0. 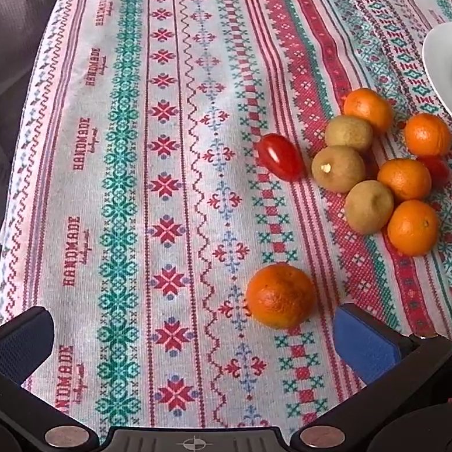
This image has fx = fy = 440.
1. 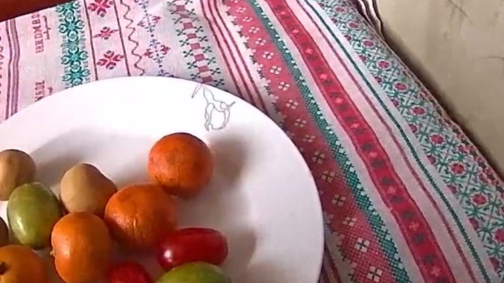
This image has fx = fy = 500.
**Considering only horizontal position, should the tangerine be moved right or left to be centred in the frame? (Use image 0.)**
left

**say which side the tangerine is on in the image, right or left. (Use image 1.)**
left

